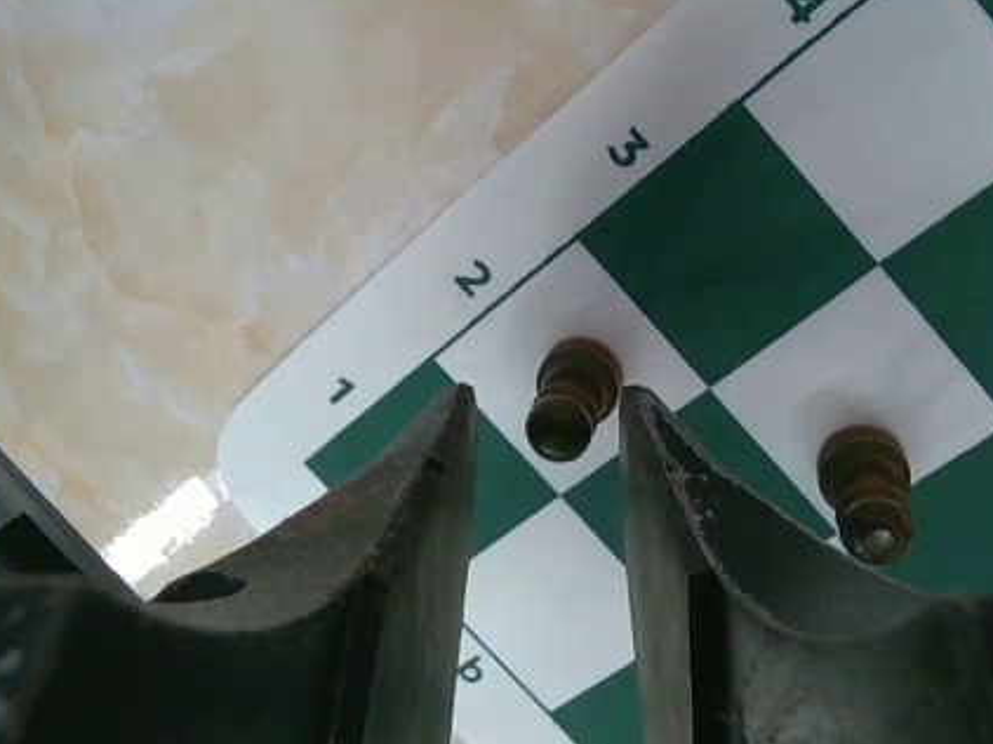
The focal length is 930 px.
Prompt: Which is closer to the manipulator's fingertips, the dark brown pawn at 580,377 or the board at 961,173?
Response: The dark brown pawn

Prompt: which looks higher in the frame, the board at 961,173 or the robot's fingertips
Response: The board at 961,173

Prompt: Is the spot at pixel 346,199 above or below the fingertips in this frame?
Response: Above

